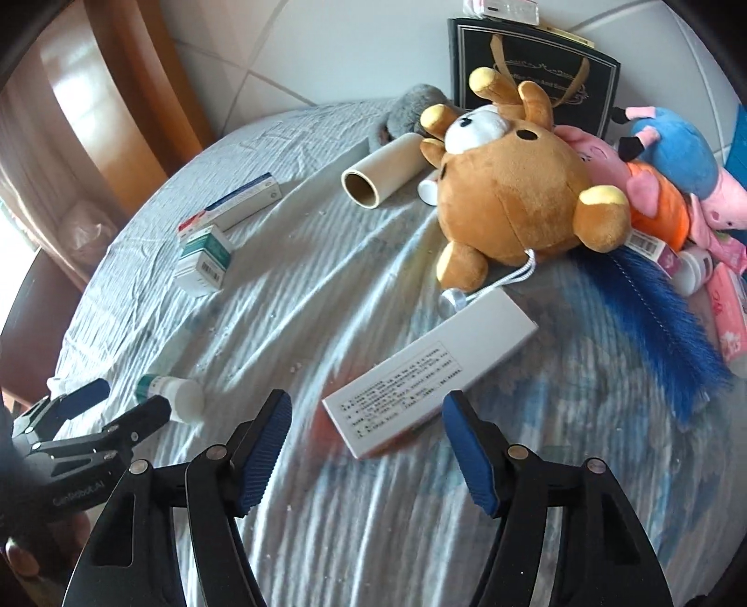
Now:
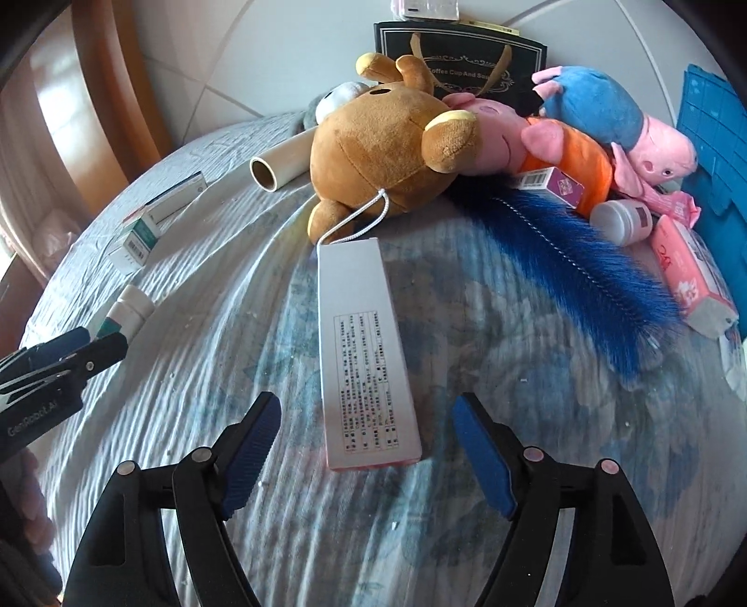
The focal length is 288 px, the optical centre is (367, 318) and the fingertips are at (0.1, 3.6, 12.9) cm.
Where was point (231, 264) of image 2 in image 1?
[341, 300]
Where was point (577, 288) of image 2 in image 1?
[659, 344]
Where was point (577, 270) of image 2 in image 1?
[663, 331]
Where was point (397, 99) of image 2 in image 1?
[551, 154]
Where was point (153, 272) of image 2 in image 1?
[235, 299]
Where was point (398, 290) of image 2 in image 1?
[526, 345]
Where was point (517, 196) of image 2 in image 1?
[625, 256]
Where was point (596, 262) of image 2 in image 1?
[675, 323]
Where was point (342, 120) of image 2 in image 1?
[498, 168]
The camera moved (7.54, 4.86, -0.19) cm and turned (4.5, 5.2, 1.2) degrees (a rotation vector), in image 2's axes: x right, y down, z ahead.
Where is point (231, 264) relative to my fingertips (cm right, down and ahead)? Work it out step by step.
In image 1: (341, 300)
Lens distortion: too large to triangulate
Depth by eye ≈ 20.9 cm
Right of the camera ≈ -10.8 cm
Down from the camera ≈ -4.4 cm
From the fingertips = (right, down, depth) - fingertips = (-10.8, -4.4, 20.9) - (0.1, 3.6, 12.9) = (-10.9, -8.0, 8.0) cm
Is that point where the fingertips would close? no
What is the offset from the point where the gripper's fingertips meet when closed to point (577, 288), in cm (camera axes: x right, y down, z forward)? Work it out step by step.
In image 1: (659, 344)
Lens distortion: too large to triangulate
Depth by eye ≈ 15.1 cm
Right of the camera ≈ 13.7 cm
Down from the camera ≈ -2.0 cm
From the fingertips = (right, down, depth) - fingertips = (13.7, -2.0, 15.1) - (0.1, 3.6, 12.9) = (13.6, -5.6, 2.2) cm
Is that point where the fingertips would close? no
